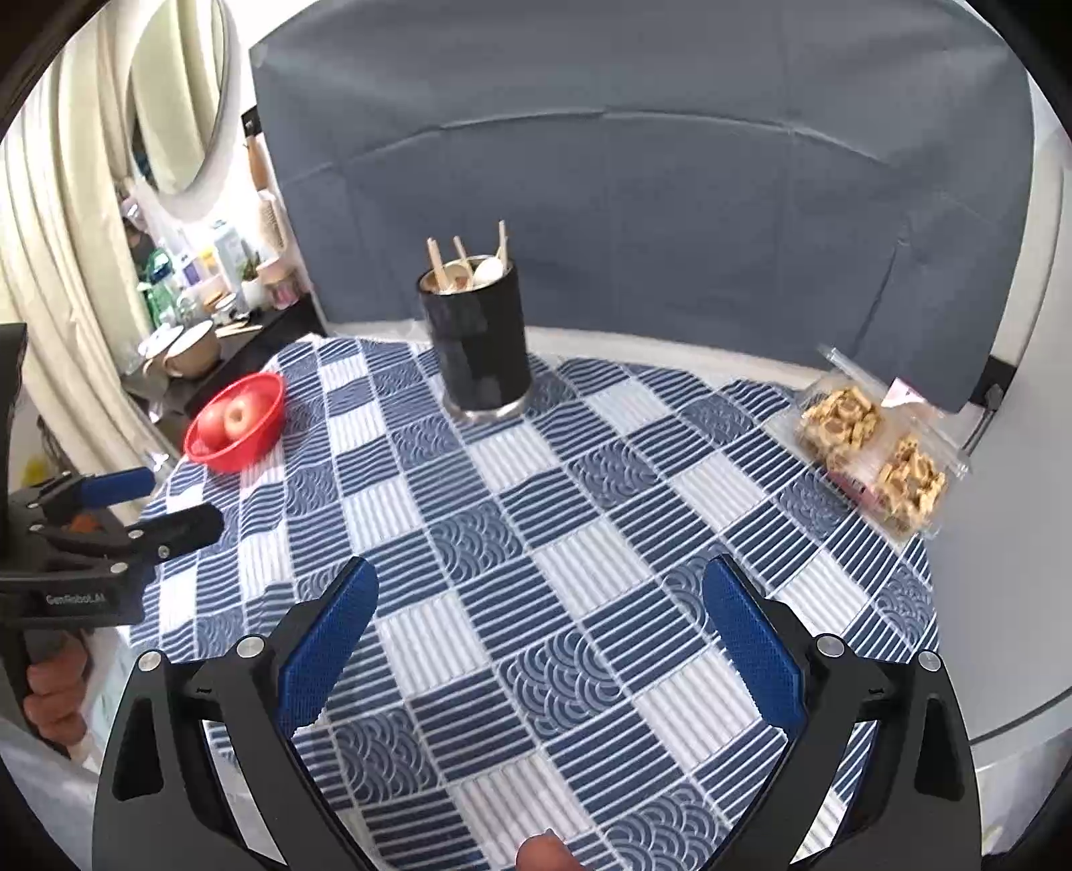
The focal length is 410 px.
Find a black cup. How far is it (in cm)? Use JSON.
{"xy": [478, 327], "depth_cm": 38.7}
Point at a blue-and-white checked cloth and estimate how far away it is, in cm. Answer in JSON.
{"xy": [537, 675], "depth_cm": 26.7}
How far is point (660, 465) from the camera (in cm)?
39.6
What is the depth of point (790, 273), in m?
0.390
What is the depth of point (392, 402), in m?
0.511
